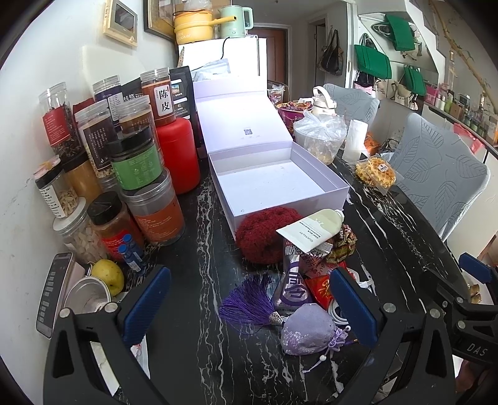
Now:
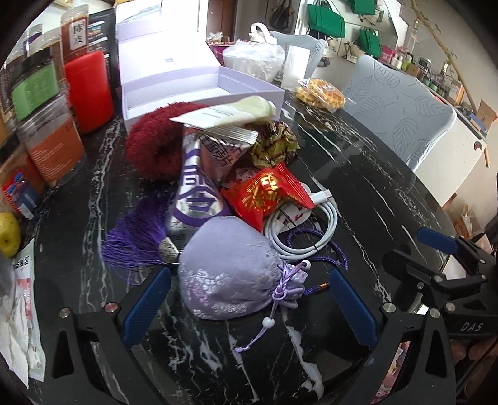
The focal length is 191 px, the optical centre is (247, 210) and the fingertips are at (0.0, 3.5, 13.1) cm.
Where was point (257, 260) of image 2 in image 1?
[325, 328]
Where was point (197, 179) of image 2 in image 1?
[297, 281]
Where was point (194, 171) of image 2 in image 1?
[295, 276]
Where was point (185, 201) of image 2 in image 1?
[288, 292]
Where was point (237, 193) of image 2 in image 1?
[315, 284]
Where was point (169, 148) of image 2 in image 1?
[271, 246]
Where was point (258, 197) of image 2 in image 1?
[328, 290]
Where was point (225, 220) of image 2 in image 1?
[311, 306]
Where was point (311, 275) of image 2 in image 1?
[349, 335]
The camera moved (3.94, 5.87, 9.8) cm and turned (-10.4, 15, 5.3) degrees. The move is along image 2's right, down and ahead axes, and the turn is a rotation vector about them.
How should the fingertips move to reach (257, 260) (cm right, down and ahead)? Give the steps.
Match in image 1: (325, 328)
Lens distortion: too large to triangulate
Estimated depth: about 10.1 cm
Right of the camera = (x - centre x) * depth / focal length = (257 - 247) * 10.1 / 191 = 0.5 cm
Down from the camera = (y - centre y) * depth / focal length = (260 - 210) * 10.1 / 191 = 2.6 cm
Offset = (right, down, depth) - fingertips = (0.5, 2.6, 10.1) - (0.0, 3.5, 13.1) = (0.5, -0.9, -3.0) cm
Would closing now pinch that exact spot? maybe
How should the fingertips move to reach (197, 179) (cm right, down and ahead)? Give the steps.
Match in image 1: (297, 281)
Lens distortion: too large to triangulate
Estimated depth: about 12.3 cm
Right of the camera = (x - centre x) * depth / focal length = (197 - 247) * 12.3 / 191 = -3.2 cm
Down from the camera = (y - centre y) * depth / focal length = (179 - 210) * 12.3 / 191 = -2.0 cm
Offset = (right, down, depth) - fingertips = (-3.2, -2.0, 12.3) - (0.0, 3.5, 13.1) = (-3.2, -5.5, -0.8) cm
Would closing now pinch that exact spot? no
